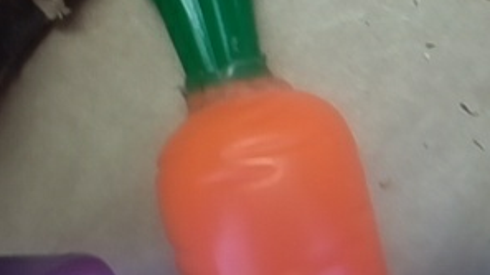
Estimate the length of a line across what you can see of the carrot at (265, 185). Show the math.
Actual size ~ 2.8 cm
Edges: (160, 212), (360, 162)
Size in the image = sqrt((360 - 160)**2 + (212 - 162)**2) = 206 px
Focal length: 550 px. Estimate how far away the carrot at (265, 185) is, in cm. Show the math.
Depth = focal length * actual size / size in the image = 550 * 2.8 / 206 = 7.5 cm
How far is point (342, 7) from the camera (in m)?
0.091
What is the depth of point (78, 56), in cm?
9.0
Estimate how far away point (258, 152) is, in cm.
6.9
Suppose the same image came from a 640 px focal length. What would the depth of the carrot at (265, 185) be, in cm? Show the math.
Depth = focal length * actual size / size in the image = 640 * 2.8 / 206 = 8.7 cm
